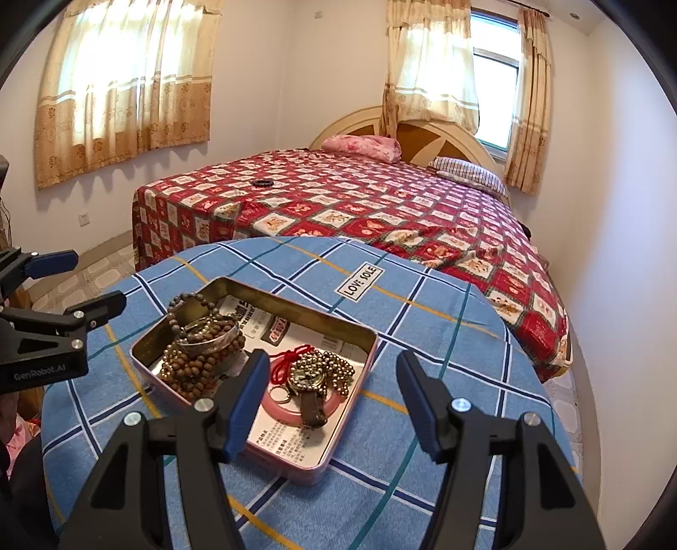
(1) does pixel <295, 242> sit further than 20 centimetres away from the lens
Reply YES or NO.
Solution: YES.
(2) How far is pixel <174, 132> from where the picture was taken, in cm?
Solution: 147.5 centimetres.
(3) Which is closer to where the photo was taken from, pixel <391, 441> or pixel <315, 284>?
Solution: Pixel <391, 441>.
